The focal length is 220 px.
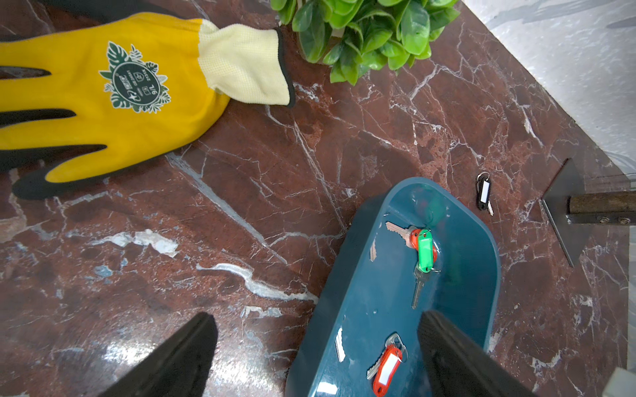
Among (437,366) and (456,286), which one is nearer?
(437,366)

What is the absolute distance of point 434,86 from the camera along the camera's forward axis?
0.317 m

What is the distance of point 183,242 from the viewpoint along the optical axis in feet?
0.603

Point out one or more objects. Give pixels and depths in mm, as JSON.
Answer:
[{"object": "red-tagged key", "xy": [387, 367], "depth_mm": 237}]

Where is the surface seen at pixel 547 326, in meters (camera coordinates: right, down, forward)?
(0.383, 0.201, 0.370)

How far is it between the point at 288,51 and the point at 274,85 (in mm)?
56

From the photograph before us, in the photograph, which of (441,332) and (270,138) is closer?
(441,332)

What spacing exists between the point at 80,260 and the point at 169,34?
167mm

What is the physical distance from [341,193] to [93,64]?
21.7 cm

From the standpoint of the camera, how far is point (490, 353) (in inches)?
12.27

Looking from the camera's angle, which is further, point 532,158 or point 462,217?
point 532,158

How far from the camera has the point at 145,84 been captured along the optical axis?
168 mm

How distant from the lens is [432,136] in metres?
0.307

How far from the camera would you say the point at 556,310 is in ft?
1.263

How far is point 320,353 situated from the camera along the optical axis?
157 mm

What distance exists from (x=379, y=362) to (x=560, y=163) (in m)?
0.512

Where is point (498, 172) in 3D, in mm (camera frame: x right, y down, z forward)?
(291, -38, 356)

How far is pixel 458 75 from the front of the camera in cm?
34.0
